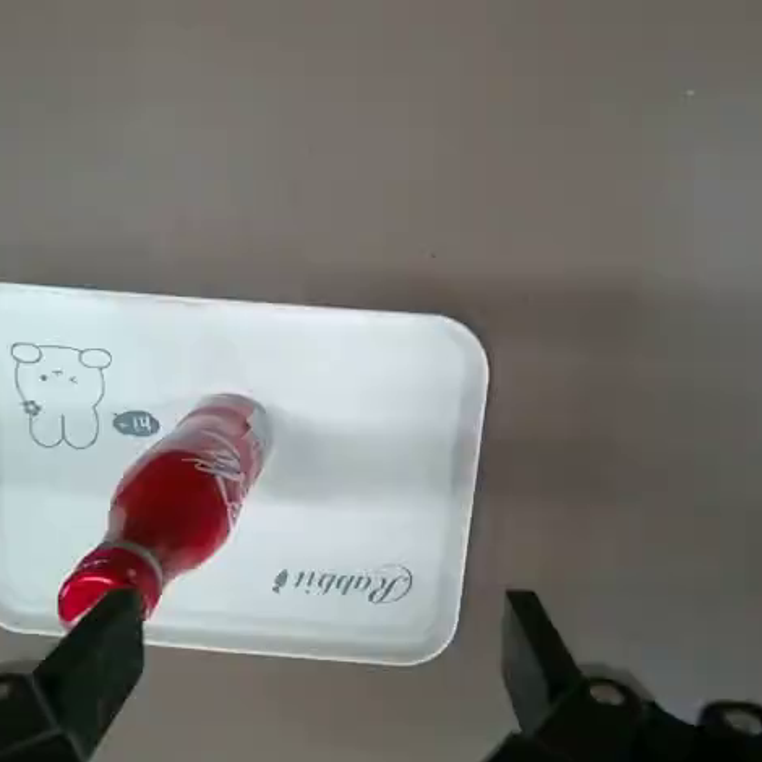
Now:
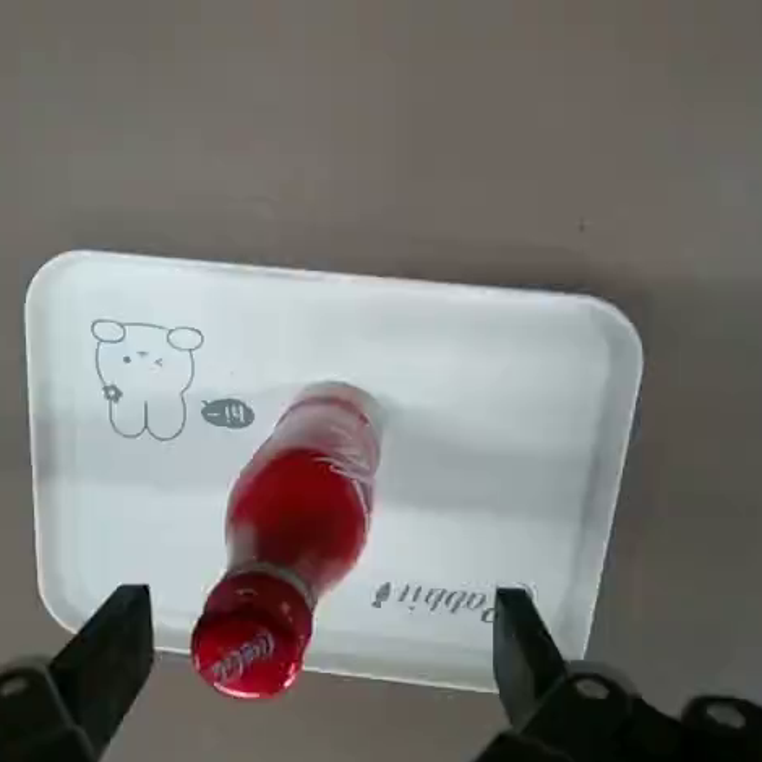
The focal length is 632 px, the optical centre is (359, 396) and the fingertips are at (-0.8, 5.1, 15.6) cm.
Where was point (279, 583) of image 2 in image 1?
[131, 555]
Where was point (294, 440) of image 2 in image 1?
[171, 444]
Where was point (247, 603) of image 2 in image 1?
[97, 569]
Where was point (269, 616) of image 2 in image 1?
[115, 580]
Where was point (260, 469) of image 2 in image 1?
[139, 468]
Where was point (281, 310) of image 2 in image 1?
[179, 332]
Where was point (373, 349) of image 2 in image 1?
[260, 364]
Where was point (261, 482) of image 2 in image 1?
[138, 478]
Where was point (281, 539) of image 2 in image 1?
[144, 522]
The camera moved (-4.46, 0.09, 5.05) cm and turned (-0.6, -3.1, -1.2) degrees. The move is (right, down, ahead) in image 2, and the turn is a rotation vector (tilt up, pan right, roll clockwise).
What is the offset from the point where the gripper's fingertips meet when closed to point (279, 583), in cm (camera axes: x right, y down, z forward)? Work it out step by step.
In image 1: (131, 555)
Lens distortion: small
Corrected for the turn = (131, 555) rotated by (0.6, 3.1, 1.2) degrees = (166, 541)
Disparity in x = 166 - 279 = -113 px
Pixels from centre = 166 - 359 = -193 px
Depth = (focal length · move right - pixels from centre · move ahead) / disparity = (632 · (-4.46) - (-193) · 5.05) / (-113) = (-2818.72 - (-974.65)) / (-113) = -1844.07 / (-113) = 16.3 cm
Right of the camera = (x - centre x) · depth / focal length = (279 - 359) · 16.3 / 632 = -2.1 cm
Down from the camera = (y - centre y) · depth / focal length = (583 - 396) · 16.3 / 632 = 4.8 cm
Offset = (right, down, depth) - fingertips = (-2.1, 4.8, 16.3) - (-0.8, 5.1, 15.6) = (-1.3, -0.3, 0.7) cm
If I closed now, would that point be between the fingertips? maybe
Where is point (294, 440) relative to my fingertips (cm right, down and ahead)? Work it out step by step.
In image 1: (171, 444)
Lens distortion: small
Corrected for the turn = (171, 444) rotated by (0.6, 3.1, 1.2) degrees = (207, 433)
Disparity in x = 207 - 294 = -87 px
Pixels from centre = 207 - 359 = -152 px
Depth = (focal length · move right - pixels from centre · move ahead) / disparity = (632 · (-4.46) - (-152) · 5.05) / (-87) = (-2818.72 - (-767.6)) / (-87) = -2051.12 / (-87) = 23.6 cm
Right of the camera = (x - centre x) · depth / focal length = (294 - 359) · 23.6 / 632 = -2.4 cm
Down from the camera = (y - centre y) · depth / focal length = (440 - 396) · 23.6 / 632 = 1.6 cm
Offset = (right, down, depth) - fingertips = (-2.4, 1.6, 23.6) - (-0.8, 5.1, 15.6) = (-1.6, -3.5, 8.0) cm
If I closed now, would that point be between the fingertips? no
